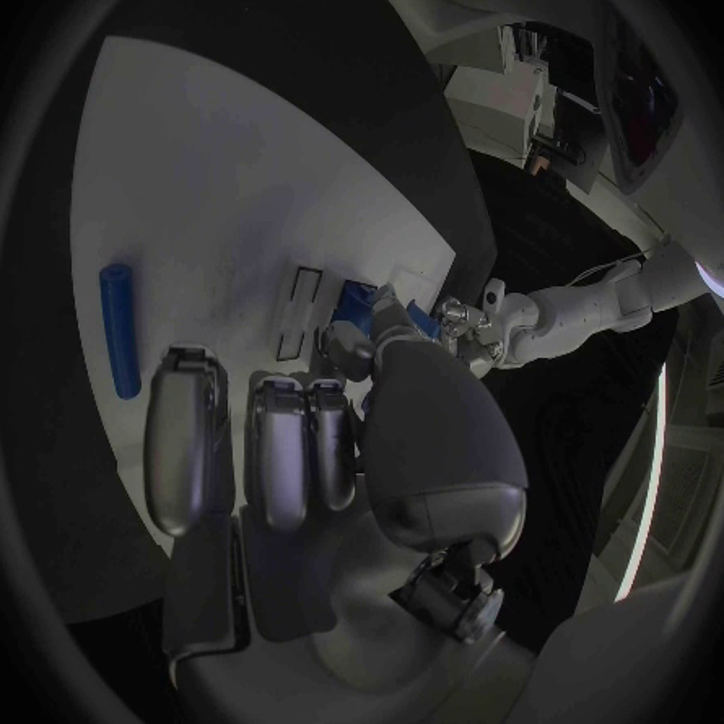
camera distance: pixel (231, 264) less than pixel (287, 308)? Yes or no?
yes
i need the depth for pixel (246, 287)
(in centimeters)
around 10.9 centimeters
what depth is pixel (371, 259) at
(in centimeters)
around 17.3 centimeters
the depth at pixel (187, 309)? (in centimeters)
around 8.8 centimeters
